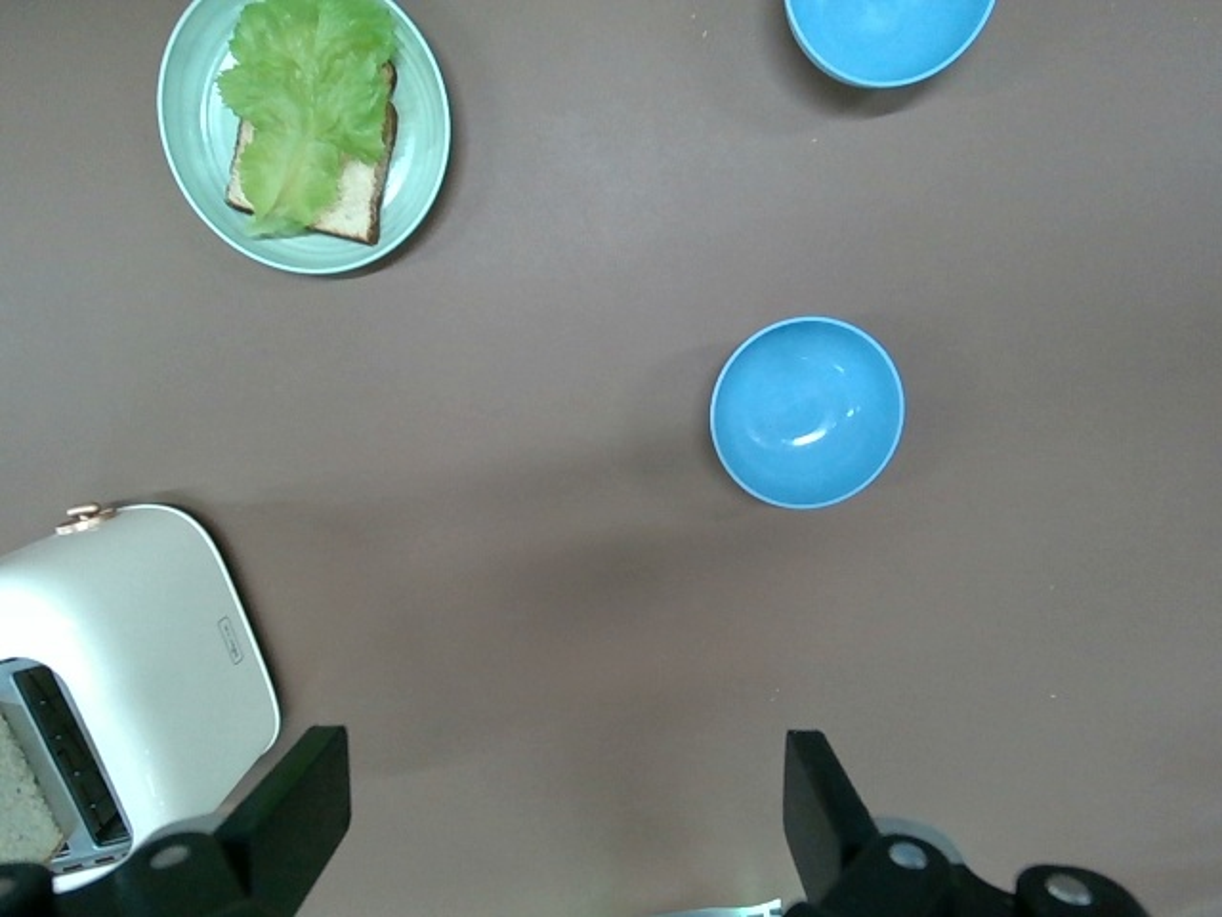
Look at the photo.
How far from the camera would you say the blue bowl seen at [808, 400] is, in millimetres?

Approx. 548 mm

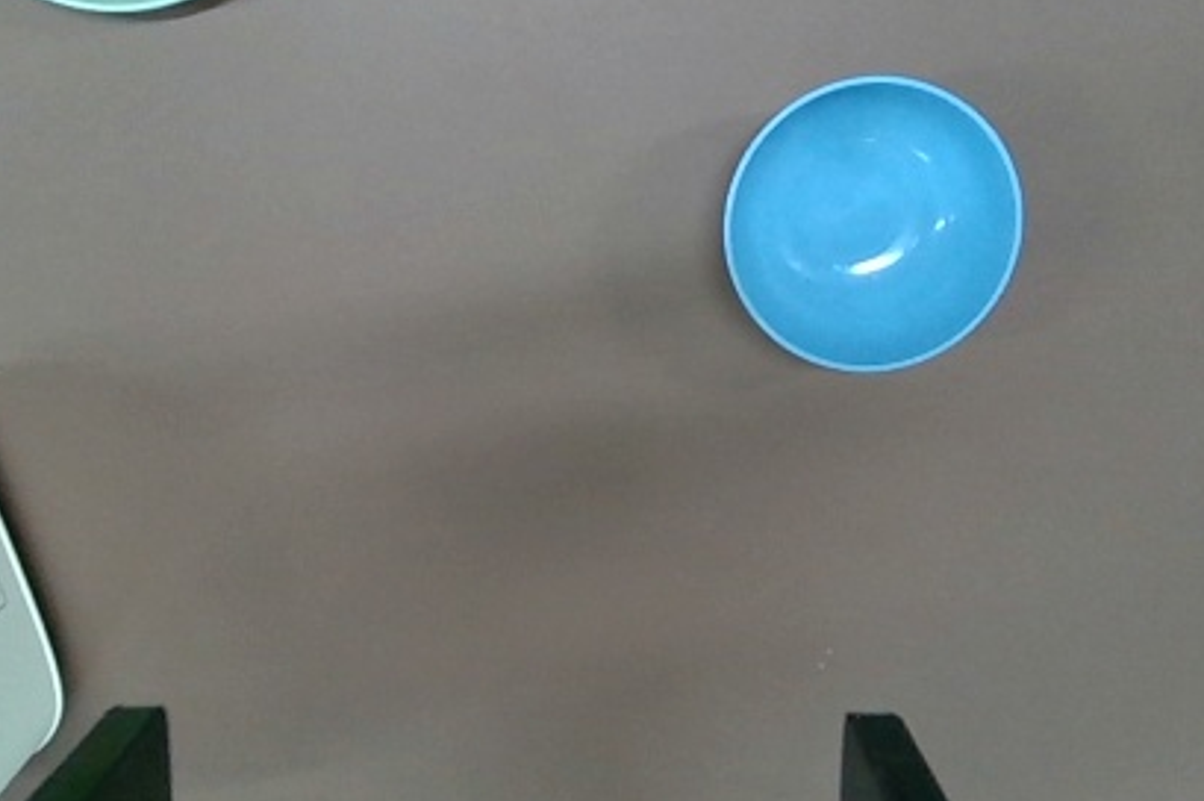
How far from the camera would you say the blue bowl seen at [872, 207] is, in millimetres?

Approx. 549 mm

